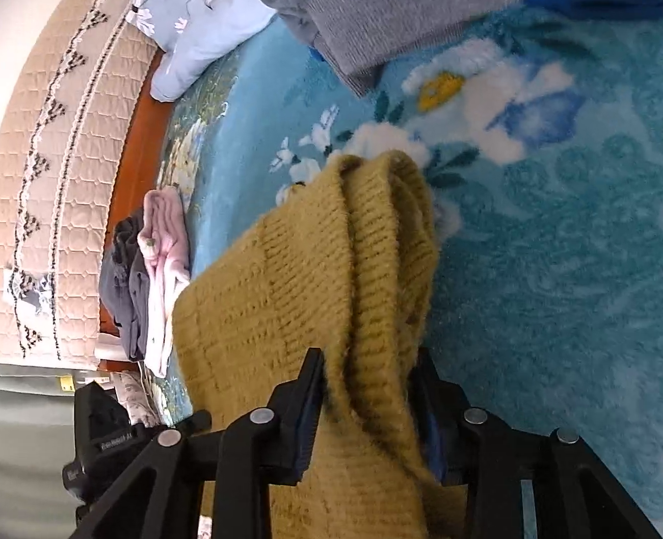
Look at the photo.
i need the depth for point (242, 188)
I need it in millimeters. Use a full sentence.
The depth of point (242, 188) is 304 mm.
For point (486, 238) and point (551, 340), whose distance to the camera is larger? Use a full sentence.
Comparing how far point (486, 238) and point (551, 340) are from the camera, the farther is point (486, 238).
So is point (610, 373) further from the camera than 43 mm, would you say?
yes
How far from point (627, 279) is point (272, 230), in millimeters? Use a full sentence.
The segment joining point (272, 230) and point (627, 279) has a length of 162 mm.
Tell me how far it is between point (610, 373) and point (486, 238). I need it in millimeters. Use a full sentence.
Point (610, 373) and point (486, 238) sit about 80 mm from each other.
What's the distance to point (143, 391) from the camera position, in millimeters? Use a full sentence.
The camera sees point (143, 391) at a depth of 663 mm.
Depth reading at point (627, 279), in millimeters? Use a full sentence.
From the lens, point (627, 279) is about 76 mm away.
